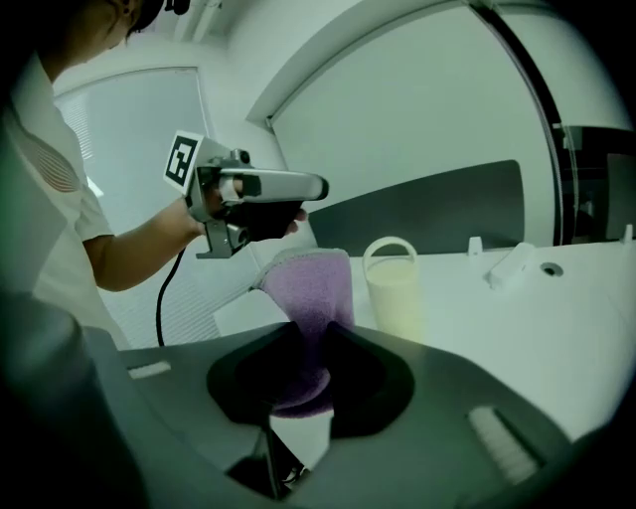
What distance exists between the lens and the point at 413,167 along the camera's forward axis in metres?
0.499

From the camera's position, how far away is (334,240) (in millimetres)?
705

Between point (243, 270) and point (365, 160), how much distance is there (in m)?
0.861

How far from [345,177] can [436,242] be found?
20.58 inches

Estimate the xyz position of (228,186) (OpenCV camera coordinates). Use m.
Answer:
(-0.090, -0.067, 0.135)

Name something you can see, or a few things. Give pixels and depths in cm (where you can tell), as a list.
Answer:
- purple cloth (309, 293): 9.7 cm
- loop handle (390, 250): 53.6 cm
- container (395, 293)

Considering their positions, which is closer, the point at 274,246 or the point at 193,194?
the point at 193,194

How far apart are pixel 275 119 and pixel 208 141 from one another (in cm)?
104.8

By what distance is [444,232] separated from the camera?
378mm

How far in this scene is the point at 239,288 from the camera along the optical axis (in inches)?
31.33

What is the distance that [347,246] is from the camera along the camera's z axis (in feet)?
2.195

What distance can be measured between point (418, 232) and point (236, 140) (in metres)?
1.088

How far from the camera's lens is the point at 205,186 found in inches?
5.05

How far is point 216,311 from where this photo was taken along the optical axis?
2.129ft

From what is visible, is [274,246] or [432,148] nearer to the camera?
[432,148]

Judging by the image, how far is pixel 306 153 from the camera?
79.3 cm

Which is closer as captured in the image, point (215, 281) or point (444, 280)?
point (444, 280)

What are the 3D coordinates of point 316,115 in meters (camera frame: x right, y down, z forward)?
(0.005, -0.725, 0.642)
